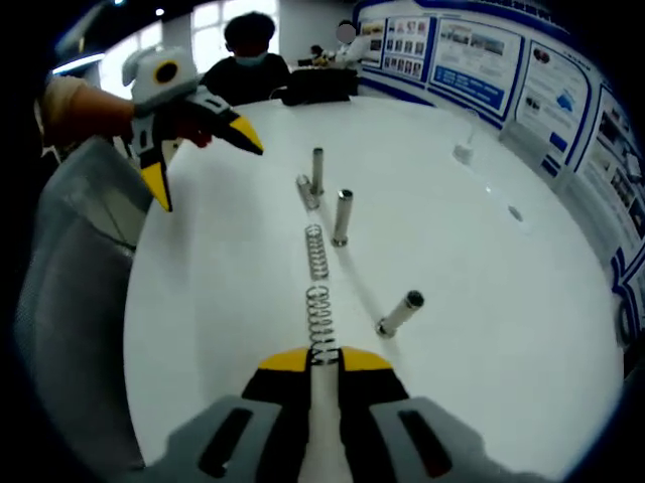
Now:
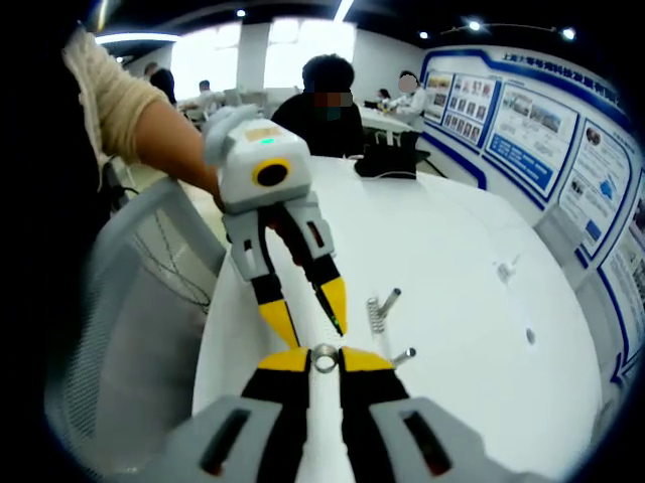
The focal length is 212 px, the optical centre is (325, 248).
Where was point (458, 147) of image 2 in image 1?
[401, 85]
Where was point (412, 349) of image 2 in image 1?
[347, 190]
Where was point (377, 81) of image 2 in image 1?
[308, 41]
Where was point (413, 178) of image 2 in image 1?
[347, 100]
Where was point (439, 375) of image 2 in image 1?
[412, 246]
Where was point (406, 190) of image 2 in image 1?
[341, 111]
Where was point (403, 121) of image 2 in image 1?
[341, 66]
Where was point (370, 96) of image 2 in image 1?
[303, 55]
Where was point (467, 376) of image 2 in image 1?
[451, 247]
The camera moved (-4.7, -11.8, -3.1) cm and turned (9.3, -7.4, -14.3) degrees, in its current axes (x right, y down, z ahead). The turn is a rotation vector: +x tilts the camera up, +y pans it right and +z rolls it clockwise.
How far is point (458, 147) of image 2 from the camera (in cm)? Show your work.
Same point in image 1: (401, 85)
Lens distortion: too large to triangulate
Depth ~ 249.2 cm
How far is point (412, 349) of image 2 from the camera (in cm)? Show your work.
Same point in image 1: (347, 190)
Lens distortion: too large to triangulate
Depth ~ 19.3 cm
